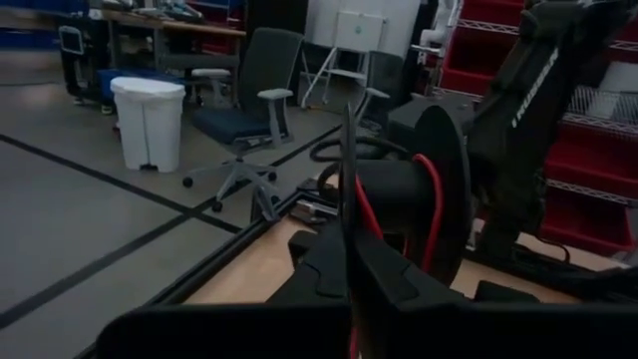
Relative to the camera, the surface at x=186, y=175 sits at a depth of 2.4 m.
Seen from the camera, the surface at x=137, y=214 lies at a depth of 1.8 m.
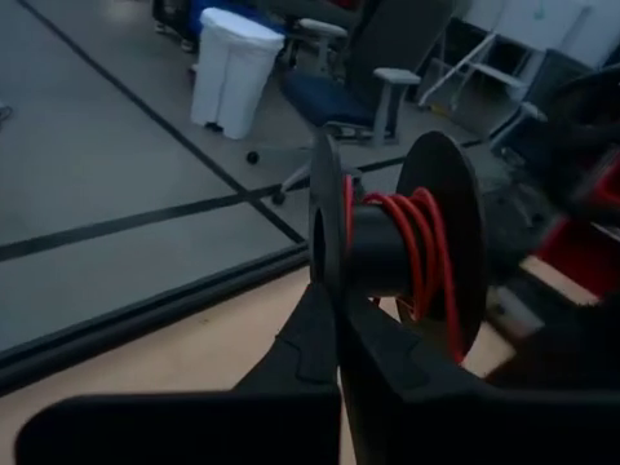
Relative to the camera, the surface at x=93, y=230 sits at a depth of 1.5 m.
Seen from the camera, the surface at x=543, y=80 lies at a depth of 2.9 m.
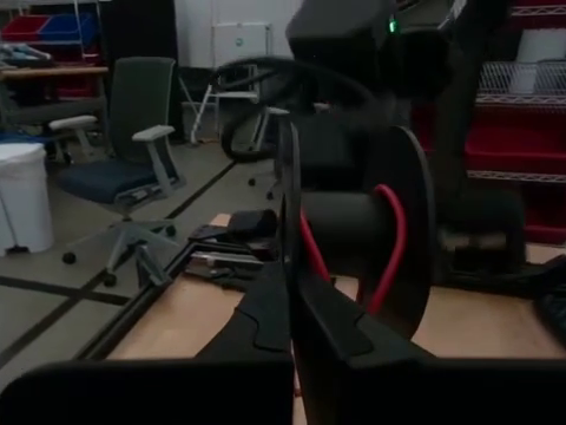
Relative to the camera, the surface at x=440, y=133 sits at a depth of 0.5 m.
Seen from the camera, the surface at x=199, y=139 lies at a depth of 4.9 m.
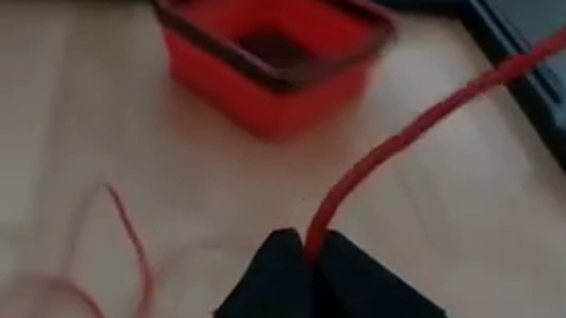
Relative to the camera, the surface at x=479, y=120 sits at a depth of 0.4 m.
Seen from the camera, the surface at x=360, y=193 lies at a depth of 0.4 m.
